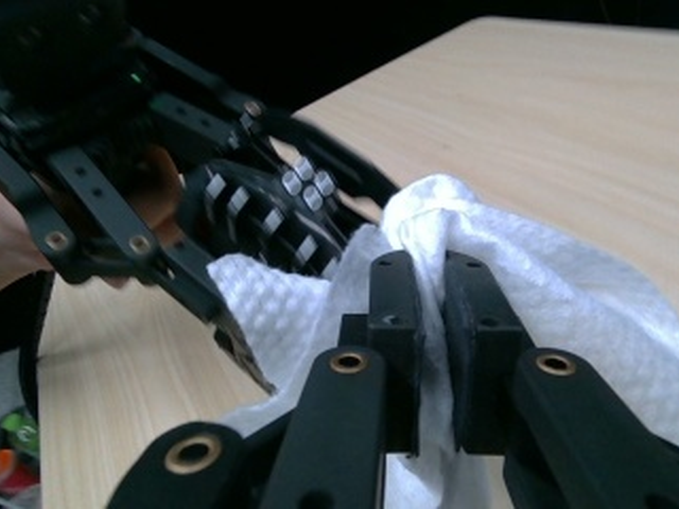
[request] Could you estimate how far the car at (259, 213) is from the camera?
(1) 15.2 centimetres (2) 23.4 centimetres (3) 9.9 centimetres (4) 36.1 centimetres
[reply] 1
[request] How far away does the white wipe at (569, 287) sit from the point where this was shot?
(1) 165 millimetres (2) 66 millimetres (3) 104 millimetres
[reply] 3
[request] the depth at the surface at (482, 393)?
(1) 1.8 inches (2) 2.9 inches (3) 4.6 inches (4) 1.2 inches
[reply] 2
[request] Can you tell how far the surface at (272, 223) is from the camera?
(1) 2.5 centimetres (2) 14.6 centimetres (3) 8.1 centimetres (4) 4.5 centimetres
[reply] 2
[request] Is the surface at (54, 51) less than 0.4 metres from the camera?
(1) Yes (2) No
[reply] 1
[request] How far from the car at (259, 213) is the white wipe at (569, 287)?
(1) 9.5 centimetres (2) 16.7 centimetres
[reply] 1
